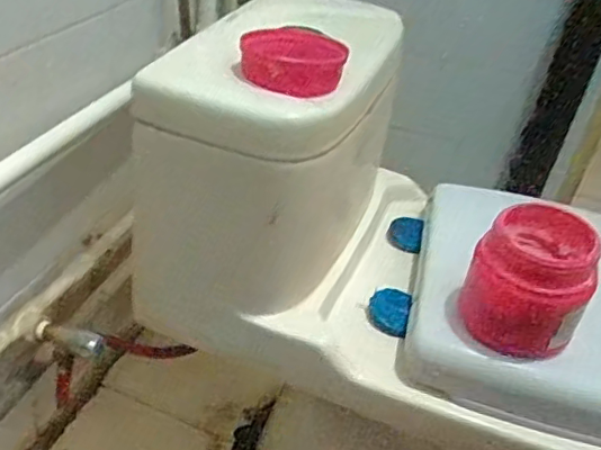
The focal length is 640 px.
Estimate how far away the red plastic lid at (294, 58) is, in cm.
58.5
